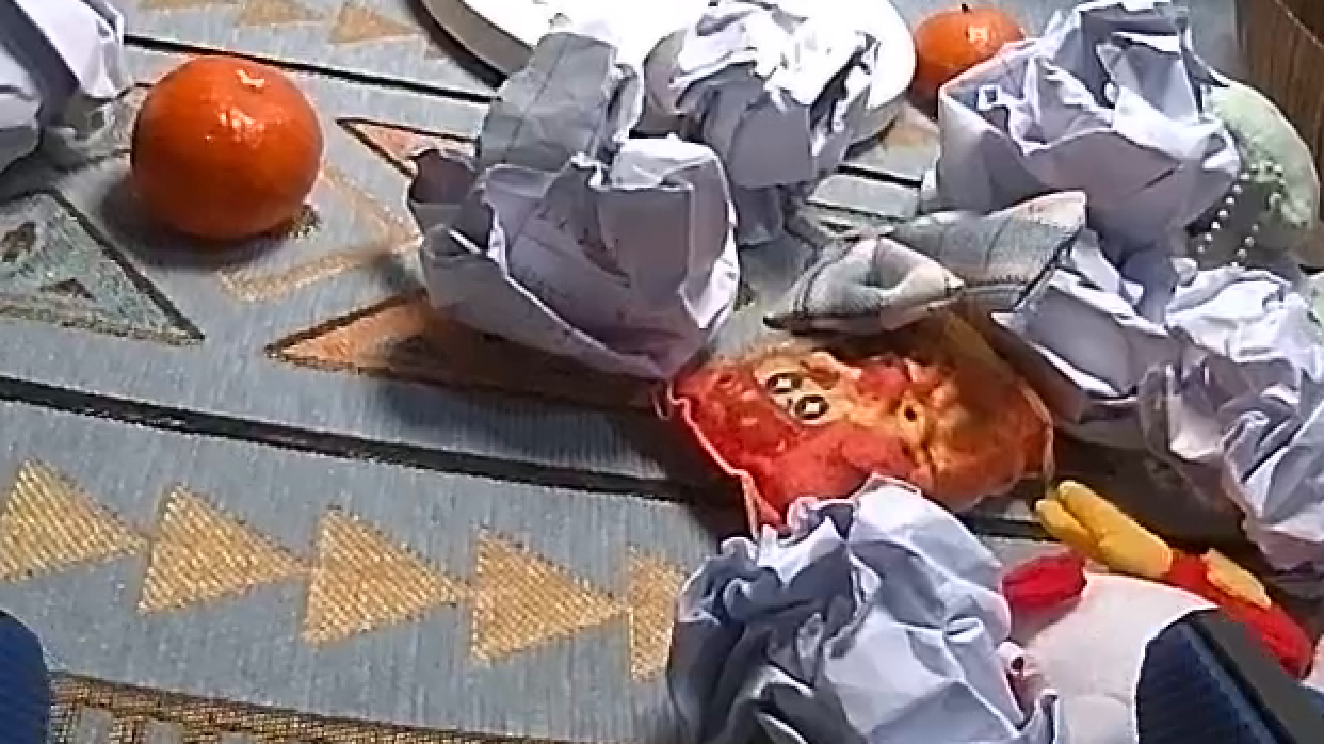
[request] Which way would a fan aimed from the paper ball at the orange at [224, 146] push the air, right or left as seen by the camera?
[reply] left
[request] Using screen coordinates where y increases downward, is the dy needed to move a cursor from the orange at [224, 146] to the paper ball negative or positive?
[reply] positive
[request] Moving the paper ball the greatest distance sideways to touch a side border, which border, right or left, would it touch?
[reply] left
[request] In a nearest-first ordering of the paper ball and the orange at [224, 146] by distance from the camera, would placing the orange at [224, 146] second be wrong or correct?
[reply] correct
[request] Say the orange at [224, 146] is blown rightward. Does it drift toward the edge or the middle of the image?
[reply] the middle
